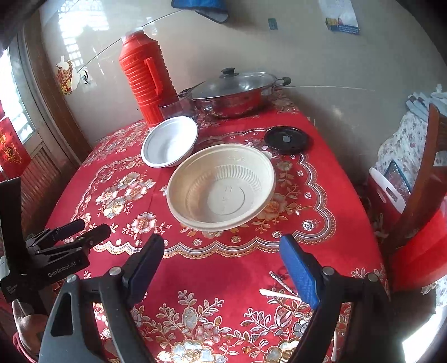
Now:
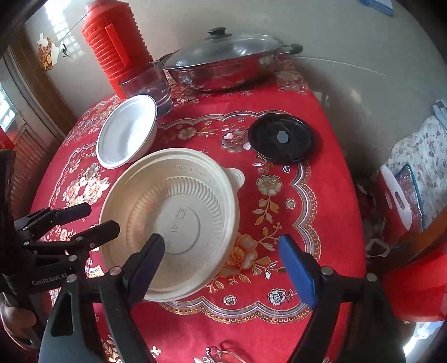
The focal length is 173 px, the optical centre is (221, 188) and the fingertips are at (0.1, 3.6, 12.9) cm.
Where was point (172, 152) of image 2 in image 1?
[218, 147]
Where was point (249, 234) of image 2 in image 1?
[278, 192]
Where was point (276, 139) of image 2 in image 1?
[282, 140]
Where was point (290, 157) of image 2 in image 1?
[294, 147]
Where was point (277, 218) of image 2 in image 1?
[294, 181]
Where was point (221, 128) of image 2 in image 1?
[243, 140]
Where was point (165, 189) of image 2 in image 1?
[212, 176]
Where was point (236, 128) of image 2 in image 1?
[253, 138]
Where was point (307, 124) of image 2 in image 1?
[301, 130]
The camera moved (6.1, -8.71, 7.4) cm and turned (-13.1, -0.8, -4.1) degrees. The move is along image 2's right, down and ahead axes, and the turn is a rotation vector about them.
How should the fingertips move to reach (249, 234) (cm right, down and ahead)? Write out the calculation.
Match in image 1: (278, 192)
Lens distortion: small
With the camera's turn undone = (278, 192) rotated by (13.1, 0.8, 4.1) degrees = (283, 156)
Disparity in y = 156 - 234 = -78 px
Pixels from centre = 156 - 188 = -32 px
Depth = (focal length · move down - pixels from centre · move ahead) / disparity = (173 · (-8.71) - (-32) · 7.4) / (-78) = (-1506.83 - (-236.8)) / (-78) = -1270.03 / (-78) = 16.3 cm
Right of the camera = (x - centre x) · depth / focal length = (249 - 221) · 16.3 / 173 = 2.6 cm
Down from the camera = (y - centre y) · depth / focal length = (234 - 188) · 16.3 / 173 = 4.3 cm
From the fingertips = (right, down, depth) - fingertips = (2.6, 4.3, 16.3) - (0.1, 3.6, 12.9) = (2.5, 0.7, 3.4) cm
Between the fingers? no
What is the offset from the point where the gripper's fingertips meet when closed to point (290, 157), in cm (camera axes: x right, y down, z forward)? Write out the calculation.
Match in image 1: (294, 147)
Lens distortion: small
With the camera's turn undone = (294, 147) rotated by (13.1, 0.8, 4.1) degrees = (308, 108)
Disparity in y = 108 - 157 = -49 px
Pixels from centre = 108 - 188 = -80 px
Depth = (focal length · move down - pixels from centre · move ahead) / disparity = (173 · (-8.71) - (-80) · 7.4) / (-49) = (-1506.83 - (-592)) / (-49) = -914.83 / (-49) = 18.7 cm
Right of the camera ≈ 8.0 cm
Down from the camera ≈ -3.6 cm
From the fingertips = (right, down, depth) - fingertips = (8.0, -3.6, 18.7) - (0.1, 3.6, 12.9) = (7.9, -7.2, 5.8) cm
Between the fingers? no
